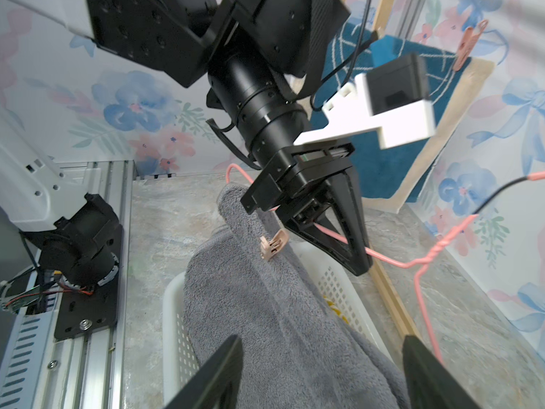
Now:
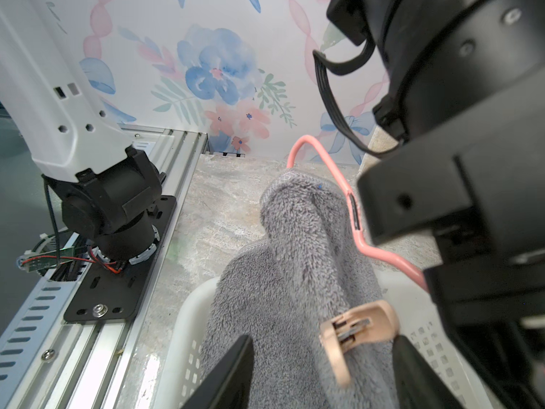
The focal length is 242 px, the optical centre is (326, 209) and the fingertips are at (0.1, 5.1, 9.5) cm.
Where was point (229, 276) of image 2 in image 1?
[192, 267]
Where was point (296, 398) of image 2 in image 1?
[250, 322]
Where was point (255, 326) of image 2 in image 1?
[217, 293]
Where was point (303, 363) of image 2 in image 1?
[252, 305]
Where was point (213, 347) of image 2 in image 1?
[191, 313]
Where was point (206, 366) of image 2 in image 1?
[188, 326]
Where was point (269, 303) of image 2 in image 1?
[223, 278]
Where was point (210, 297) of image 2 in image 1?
[182, 284]
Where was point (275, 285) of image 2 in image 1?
[225, 265]
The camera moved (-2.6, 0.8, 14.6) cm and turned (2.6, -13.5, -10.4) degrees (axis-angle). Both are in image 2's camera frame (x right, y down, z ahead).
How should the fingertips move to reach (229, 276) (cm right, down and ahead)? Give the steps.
Same point in image 1: (192, 267)
Lens distortion: small
With the camera's turn undone = (192, 267) rotated by (-2.6, 13.5, 10.4) degrees = (250, 254)
Parallax in y = 254 - 276 = -22 px
Pixels from centre = 254 - 209 = 45 px
Depth = (focal length · move down - pixels from centre · move ahead) / parallax = (242 · 0.8 - 45 · 14.6) / (-22) = (193.6 - 657) / (-22) = -463.4 / (-22) = 21.1 cm
Right of the camera ≈ -8.4 cm
Down from the camera ≈ 5.4 cm
From the fingertips = (right, down, depth) - fingertips = (-8.4, 5.4, 21.1) - (0.1, 5.1, 9.5) = (-8.5, 0.3, 11.6) cm
Would the fingertips close on that exact spot? no
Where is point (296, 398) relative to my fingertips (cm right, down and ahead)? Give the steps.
Same point in image 1: (250, 322)
Lens distortion: small
With the camera's turn undone = (250, 322) rotated by (-2.6, 13.5, 10.4) degrees = (289, 319)
Parallax in y = 319 - 398 = -79 px
Pixels from centre = 319 - 209 = 110 px
Depth = (focal length · move down - pixels from centre · move ahead) / parallax = (242 · 0.8 - 110 · 14.6) / (-79) = (193.6 - 1606) / (-79) = -1412.4 / (-79) = 17.9 cm
Right of the camera ≈ -2.1 cm
Down from the camera ≈ 13.0 cm
From the fingertips = (right, down, depth) - fingertips = (-2.1, 13.0, 17.9) - (0.1, 5.1, 9.5) = (-2.2, 7.9, 8.4) cm
Would the fingertips close on that exact spot? no
